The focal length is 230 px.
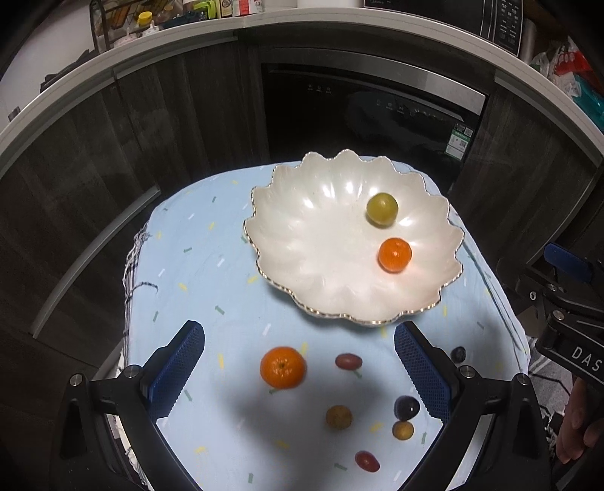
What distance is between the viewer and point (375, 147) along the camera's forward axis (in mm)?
522

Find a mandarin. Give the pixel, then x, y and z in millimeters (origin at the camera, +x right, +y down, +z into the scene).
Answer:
(283,367), at (-14, 106, 204)

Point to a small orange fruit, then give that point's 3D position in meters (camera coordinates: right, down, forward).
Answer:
(395,254), at (0.121, -0.003, 0.271)

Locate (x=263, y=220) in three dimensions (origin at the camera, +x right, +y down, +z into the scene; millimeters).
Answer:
(-46, -48, 296)

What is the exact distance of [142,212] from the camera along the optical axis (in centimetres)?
51.0

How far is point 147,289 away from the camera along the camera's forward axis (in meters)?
0.281

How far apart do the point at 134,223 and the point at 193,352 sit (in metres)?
0.582

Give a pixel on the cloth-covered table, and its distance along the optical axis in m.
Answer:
(189,264), 0.309 m

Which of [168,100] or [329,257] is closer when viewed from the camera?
[329,257]

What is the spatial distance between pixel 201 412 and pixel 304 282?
199 millimetres

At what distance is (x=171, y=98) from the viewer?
40.0cm

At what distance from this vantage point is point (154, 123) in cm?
40.6

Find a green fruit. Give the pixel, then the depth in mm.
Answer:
(381, 208), 303 mm

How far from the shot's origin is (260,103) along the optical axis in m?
0.613

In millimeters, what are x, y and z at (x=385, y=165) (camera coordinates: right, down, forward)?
(142, -149, 339)

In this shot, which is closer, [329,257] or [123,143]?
[329,257]

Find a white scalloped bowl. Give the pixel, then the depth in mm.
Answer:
(302, 235), 331 mm

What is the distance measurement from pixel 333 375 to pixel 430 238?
229 millimetres

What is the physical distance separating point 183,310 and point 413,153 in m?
0.566

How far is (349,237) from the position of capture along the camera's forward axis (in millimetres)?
327

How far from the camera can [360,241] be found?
1.061ft

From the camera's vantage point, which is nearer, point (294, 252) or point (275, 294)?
point (275, 294)
